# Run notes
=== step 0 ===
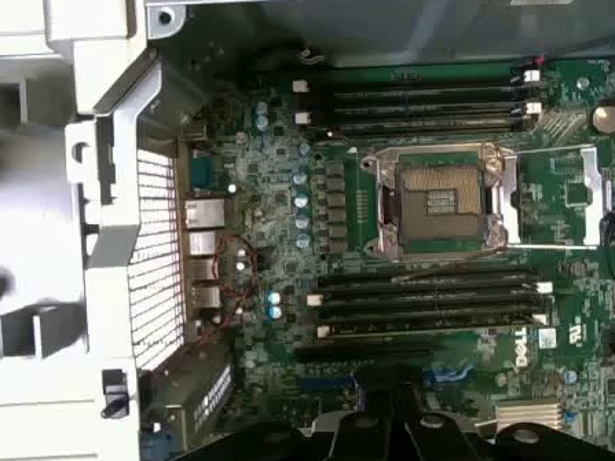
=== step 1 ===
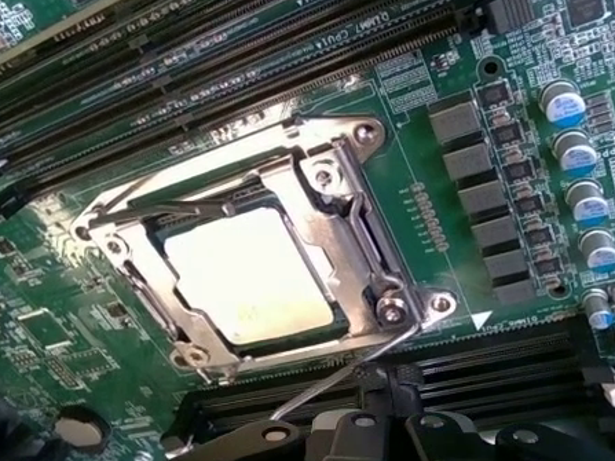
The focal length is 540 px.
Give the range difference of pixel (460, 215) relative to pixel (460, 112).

Approx. 0.9 inches

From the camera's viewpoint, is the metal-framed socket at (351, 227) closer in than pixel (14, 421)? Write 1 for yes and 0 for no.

1

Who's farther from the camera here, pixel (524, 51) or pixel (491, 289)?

Pixel (491, 289)

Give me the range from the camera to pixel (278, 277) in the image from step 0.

Approx. 14.4 inches

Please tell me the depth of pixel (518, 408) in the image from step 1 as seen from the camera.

Approx. 6.6 inches

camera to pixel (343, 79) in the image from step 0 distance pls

Approx. 13.9 inches

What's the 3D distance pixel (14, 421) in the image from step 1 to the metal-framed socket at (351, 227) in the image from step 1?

Approx. 9.1 inches

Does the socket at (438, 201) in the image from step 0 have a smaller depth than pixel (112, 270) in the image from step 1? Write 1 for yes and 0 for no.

0

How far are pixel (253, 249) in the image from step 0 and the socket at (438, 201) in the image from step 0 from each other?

Approx. 5.0 inches

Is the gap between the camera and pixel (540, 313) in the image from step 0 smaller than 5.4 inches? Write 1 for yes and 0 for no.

0

